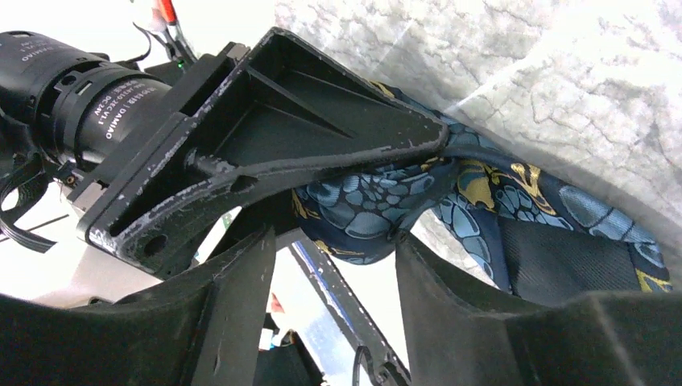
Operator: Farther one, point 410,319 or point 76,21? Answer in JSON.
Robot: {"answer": "point 76,21"}
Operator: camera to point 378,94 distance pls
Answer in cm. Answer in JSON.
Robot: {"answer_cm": 14.0}
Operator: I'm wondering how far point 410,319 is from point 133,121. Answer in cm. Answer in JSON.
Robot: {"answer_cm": 12.8}
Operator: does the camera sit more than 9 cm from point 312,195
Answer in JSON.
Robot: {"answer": true}
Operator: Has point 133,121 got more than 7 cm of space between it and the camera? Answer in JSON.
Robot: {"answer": true}
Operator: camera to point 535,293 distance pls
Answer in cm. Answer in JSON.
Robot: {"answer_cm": 14.0}
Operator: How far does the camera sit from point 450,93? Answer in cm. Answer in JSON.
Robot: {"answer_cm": 14.6}
